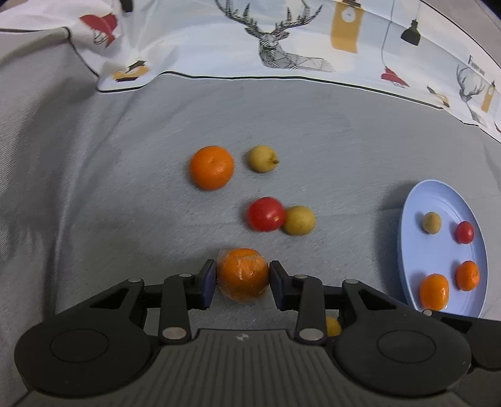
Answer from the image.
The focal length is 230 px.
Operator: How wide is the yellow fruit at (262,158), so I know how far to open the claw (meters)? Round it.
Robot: approximately 0.03 meters
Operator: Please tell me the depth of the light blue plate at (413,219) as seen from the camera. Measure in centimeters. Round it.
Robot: approximately 22 centimeters
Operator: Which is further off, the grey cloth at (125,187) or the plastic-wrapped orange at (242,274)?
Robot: the grey cloth
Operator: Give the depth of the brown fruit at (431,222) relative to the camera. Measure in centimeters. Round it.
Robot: approximately 21 centimeters
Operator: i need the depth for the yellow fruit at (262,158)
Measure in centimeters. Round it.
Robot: approximately 21 centimeters
